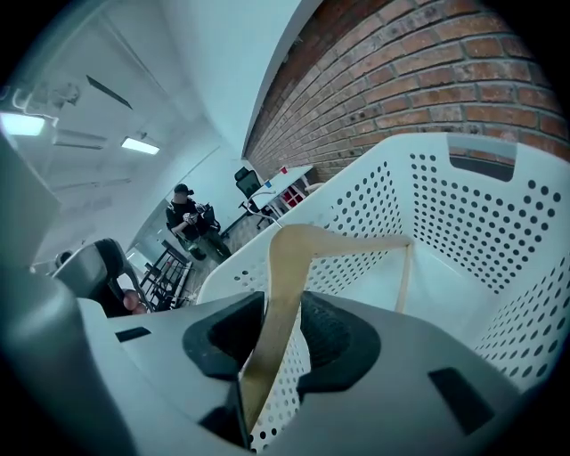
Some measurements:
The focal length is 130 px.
how far away is point (213, 165) from the camera in this shot 3.29 metres.
Estimate the true distance between point (213, 165) and point (162, 166). 1.49 metres.
Work out how far point (301, 162) is from the camera's viewpoint. 1.28 metres.
Need depth of point (219, 172) from the camera. 3.41 metres.
please estimate depth for point (240, 240) 3.01 metres.
How far does point (162, 166) lie from the point of view of this shot? 2.82 metres.
If you measured from the camera, how much farther would point (283, 163) be than point (359, 141)? 1.08 metres.
